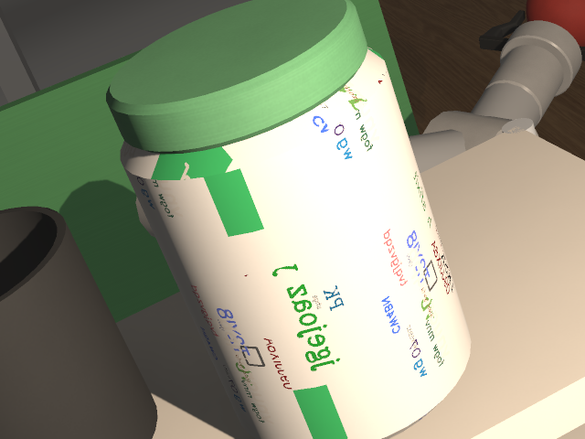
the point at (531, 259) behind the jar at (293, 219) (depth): 10.1 cm
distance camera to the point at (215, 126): 27.8 cm
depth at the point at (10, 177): 128.6 cm
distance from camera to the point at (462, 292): 38.6 cm
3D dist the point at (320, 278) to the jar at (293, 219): 2.0 cm
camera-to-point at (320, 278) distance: 29.7 cm
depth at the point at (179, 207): 29.3 cm
